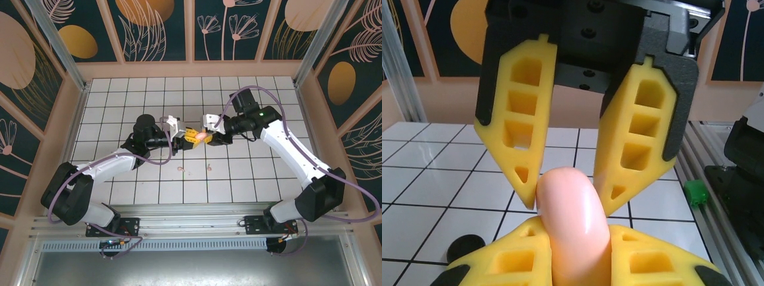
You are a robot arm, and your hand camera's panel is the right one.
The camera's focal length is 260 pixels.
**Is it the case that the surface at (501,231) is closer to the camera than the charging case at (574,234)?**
no

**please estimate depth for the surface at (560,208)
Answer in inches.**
3.2 inches

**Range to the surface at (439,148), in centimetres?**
59.0 centimetres

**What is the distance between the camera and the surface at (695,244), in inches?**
14.3 inches

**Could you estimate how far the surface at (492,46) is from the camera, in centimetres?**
9.3 centimetres

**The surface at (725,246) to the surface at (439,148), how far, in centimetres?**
58.4 centimetres

